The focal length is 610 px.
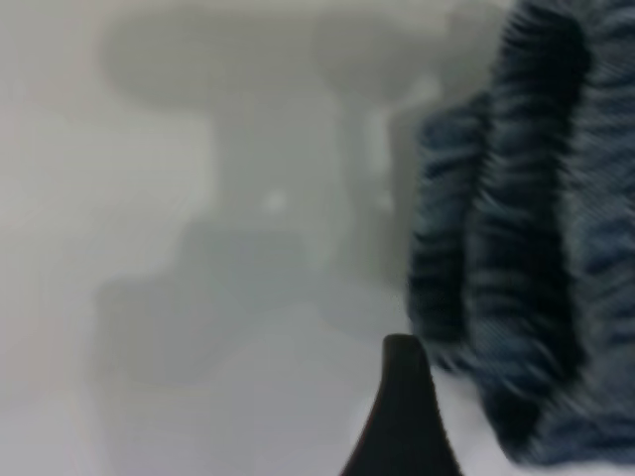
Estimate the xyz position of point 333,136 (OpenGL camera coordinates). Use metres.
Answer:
(0.003, 0.033, -0.183)

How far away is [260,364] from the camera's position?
0.188 meters

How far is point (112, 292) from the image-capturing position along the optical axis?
0.179 m

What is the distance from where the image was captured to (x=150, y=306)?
0.594 ft

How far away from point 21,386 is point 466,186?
0.140 meters

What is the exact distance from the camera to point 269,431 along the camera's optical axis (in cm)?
19.1

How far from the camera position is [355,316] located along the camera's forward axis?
0.624 feet

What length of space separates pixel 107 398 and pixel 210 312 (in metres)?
0.039

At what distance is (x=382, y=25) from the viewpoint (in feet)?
0.594

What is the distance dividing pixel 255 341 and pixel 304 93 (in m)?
0.076

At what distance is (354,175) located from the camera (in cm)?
18.5

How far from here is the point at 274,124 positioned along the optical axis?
7.07 inches

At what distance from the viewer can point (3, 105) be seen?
168 millimetres

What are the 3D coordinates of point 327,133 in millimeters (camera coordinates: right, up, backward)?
(1, 33, -182)

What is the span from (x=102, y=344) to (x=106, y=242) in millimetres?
31

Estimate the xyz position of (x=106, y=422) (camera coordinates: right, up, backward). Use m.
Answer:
(-0.065, -0.054, -0.184)

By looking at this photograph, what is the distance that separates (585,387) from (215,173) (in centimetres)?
11.3
